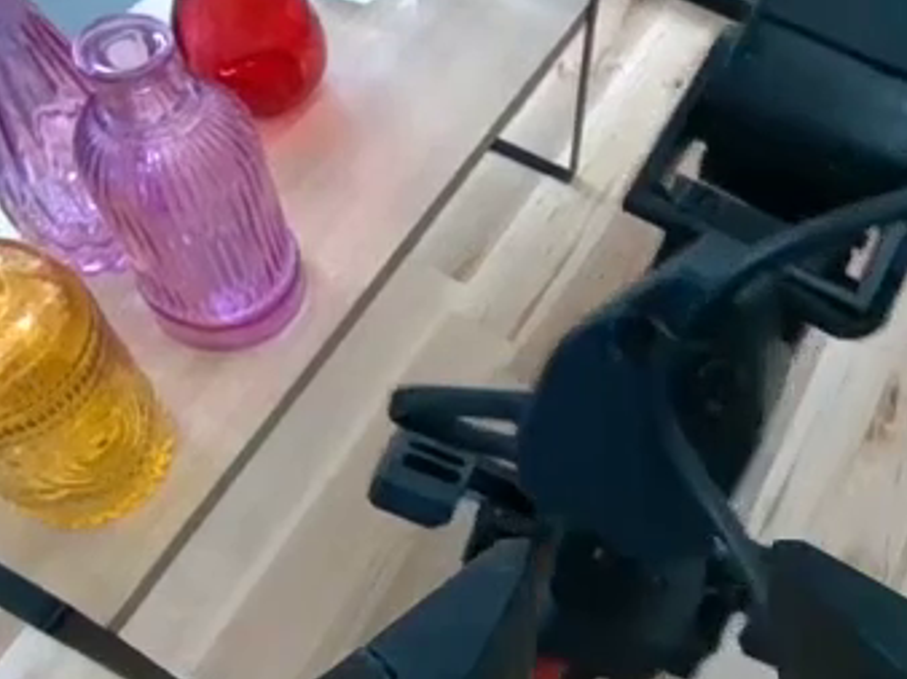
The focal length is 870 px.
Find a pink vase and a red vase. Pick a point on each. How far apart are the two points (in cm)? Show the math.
Pink vase: at (170, 154), depth ≈ 29.4 cm
Red vase: at (248, 30), depth ≈ 38.5 cm
Gap across the image ≈ 8.5 cm
Depth gap = 38.5 − 29.4 = 9.1 cm
Straight-line distance = √(gap across the image² + depth gap²) = √(8.5² + 9.1²) = 12.5 cm
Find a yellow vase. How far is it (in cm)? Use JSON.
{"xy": [4, 371], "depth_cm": 24.3}
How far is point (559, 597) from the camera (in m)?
0.262
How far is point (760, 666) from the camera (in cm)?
46.9
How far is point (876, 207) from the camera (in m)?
0.227
